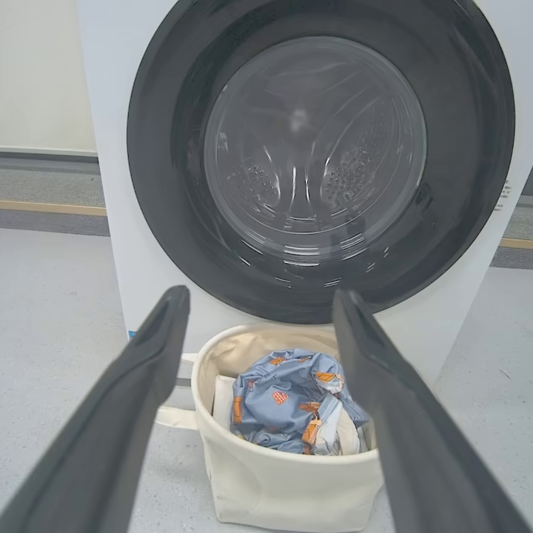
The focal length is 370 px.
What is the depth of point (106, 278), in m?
1.082
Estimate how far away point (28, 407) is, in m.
0.687
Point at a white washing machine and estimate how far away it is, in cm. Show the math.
Pixel: (319, 128)
Edge pixels: (104, 191), (520, 191)
Size in pixels = 520 - 104 = 416 px
Real size ≈ 59.7 cm
Distance = focal length · real size / size in pixels = 370 · 59.7 / 416 = 53.1 cm
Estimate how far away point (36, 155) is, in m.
1.432
